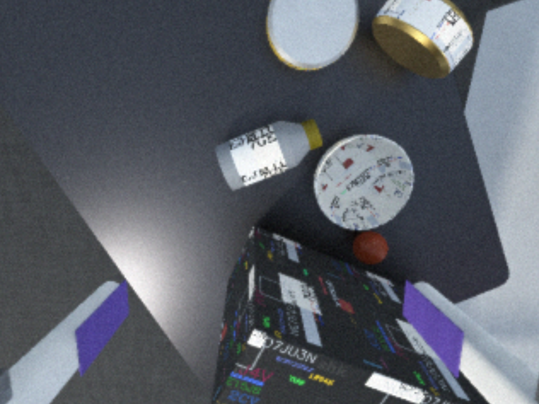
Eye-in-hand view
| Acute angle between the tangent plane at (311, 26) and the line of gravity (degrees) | 90 degrees |
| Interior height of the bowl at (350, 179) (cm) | 5 centimeters |
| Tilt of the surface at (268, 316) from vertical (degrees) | 0 degrees |
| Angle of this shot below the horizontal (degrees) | 72 degrees |
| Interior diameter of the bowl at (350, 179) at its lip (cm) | 10 centimeters |
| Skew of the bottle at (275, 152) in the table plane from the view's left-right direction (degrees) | 21 degrees |
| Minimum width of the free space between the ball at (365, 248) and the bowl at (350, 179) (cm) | 2 centimeters |
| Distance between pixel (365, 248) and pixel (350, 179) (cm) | 8 centimeters |
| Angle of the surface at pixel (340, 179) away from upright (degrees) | 90 degrees |
